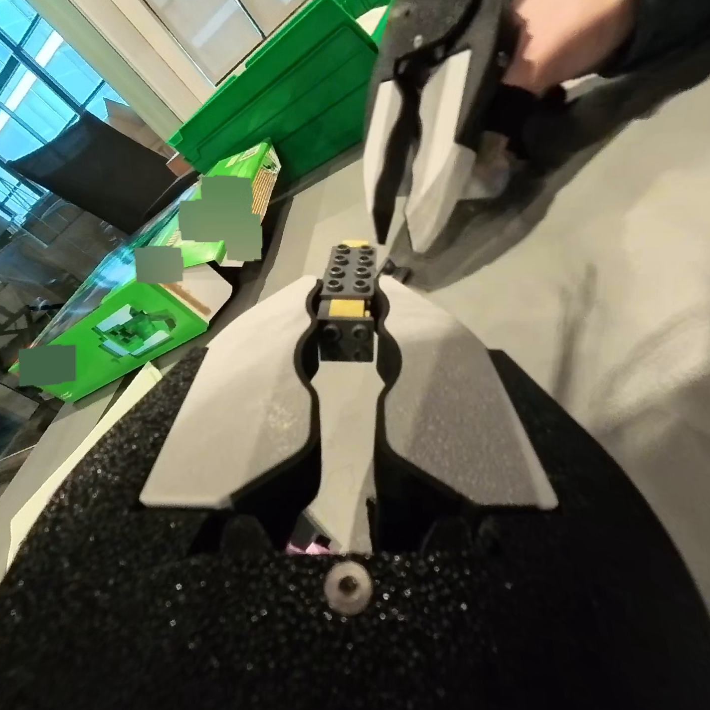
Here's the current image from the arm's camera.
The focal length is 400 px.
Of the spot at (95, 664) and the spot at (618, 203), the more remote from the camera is the spot at (618, 203).
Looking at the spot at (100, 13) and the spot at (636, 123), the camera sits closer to the spot at (636, 123).
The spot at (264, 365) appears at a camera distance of 90 mm.
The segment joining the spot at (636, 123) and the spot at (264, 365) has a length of 235 mm.
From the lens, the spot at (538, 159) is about 231 mm away.
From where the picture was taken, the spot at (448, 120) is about 176 mm away.
